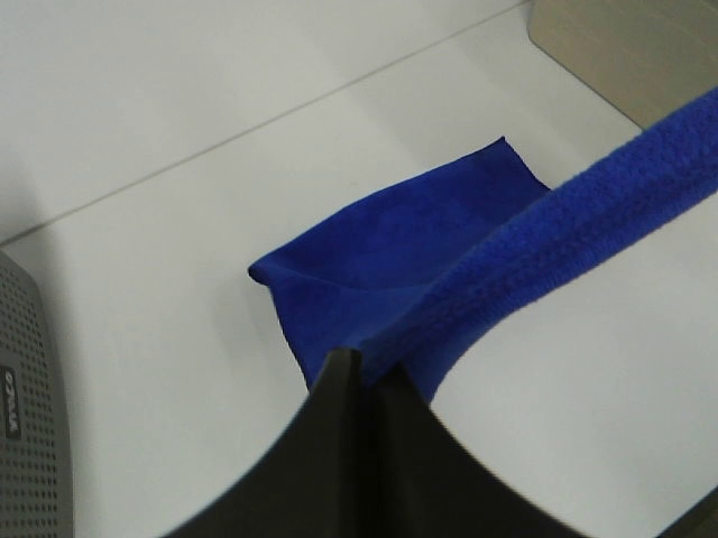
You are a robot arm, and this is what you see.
the spot at (198, 220) depth - 58.6 centimeters
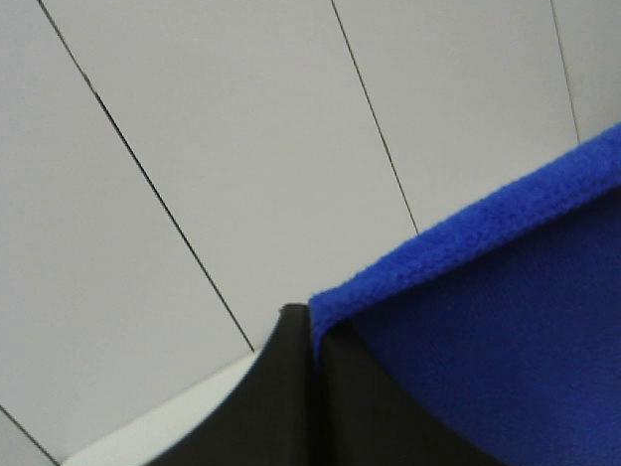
the spot at (89, 128) depth - 68.4 centimeters
